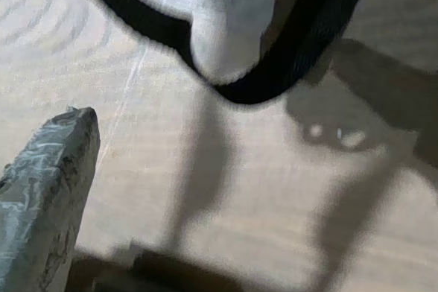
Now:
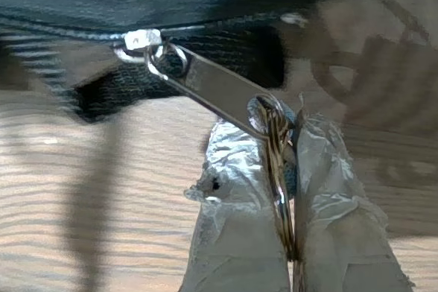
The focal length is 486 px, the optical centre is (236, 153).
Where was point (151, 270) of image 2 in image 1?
[397, 276]
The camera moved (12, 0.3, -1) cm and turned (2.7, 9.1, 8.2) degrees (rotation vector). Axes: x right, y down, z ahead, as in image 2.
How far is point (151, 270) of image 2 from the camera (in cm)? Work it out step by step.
Same point in image 1: (397, 276)
Lens distortion: small
Corrected for the turn = (397, 276) rotated by (-2.7, -9.1, -8.2) degrees = (333, 277)
Disparity in x = 333 - 151 = 182 px
Pixels from centre = 333 - 236 = 97 px
Depth = (focal length × move right - pixels from centre × move ahead) / disparity = (486 × 12 - 97 × (-1)) / 182 = (5832 - (-97)) / 182 = 5929 / 182 = 32.6 cm
